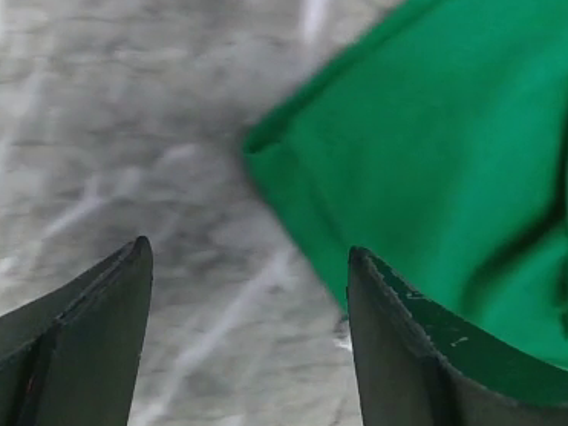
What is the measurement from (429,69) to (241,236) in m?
0.068

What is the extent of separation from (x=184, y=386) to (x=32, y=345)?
0.101 m

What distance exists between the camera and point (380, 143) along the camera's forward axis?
0.532 ft

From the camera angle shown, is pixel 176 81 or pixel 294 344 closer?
pixel 176 81

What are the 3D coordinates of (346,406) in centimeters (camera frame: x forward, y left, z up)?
(20.8, -2.1, -6.6)

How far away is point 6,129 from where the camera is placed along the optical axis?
131 millimetres

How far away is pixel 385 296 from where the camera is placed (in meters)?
0.109

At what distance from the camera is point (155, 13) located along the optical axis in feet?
0.435

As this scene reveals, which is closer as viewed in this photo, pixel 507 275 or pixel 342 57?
pixel 342 57

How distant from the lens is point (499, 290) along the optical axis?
0.192 metres

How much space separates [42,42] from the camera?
127 mm

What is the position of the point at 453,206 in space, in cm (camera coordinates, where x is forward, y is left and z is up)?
(17.9, -5.0, 0.2)

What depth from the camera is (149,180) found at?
0.487 ft

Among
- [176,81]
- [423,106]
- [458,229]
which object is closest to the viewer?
[176,81]

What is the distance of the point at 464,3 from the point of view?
0.512 feet

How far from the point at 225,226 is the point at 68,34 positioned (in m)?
0.063

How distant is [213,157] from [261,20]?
0.036 m

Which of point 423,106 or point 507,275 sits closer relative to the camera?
point 423,106

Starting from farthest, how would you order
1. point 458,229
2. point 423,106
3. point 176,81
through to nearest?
1. point 458,229
2. point 423,106
3. point 176,81

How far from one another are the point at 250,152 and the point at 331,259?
0.043m

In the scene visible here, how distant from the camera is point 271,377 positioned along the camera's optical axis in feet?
0.622

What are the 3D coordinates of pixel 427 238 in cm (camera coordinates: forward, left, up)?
(18.0, -4.3, -0.7)

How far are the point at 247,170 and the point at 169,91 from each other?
0.098 feet
